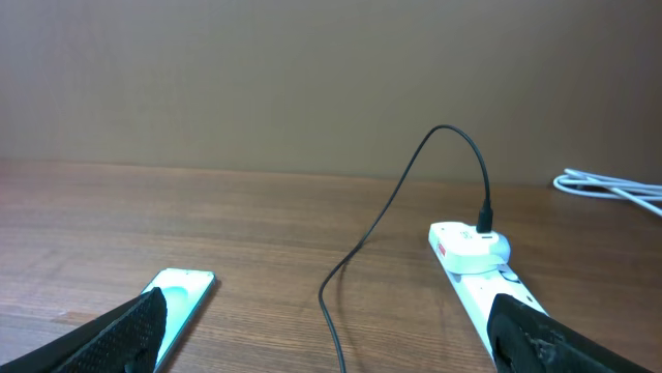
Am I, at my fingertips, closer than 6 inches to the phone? No.
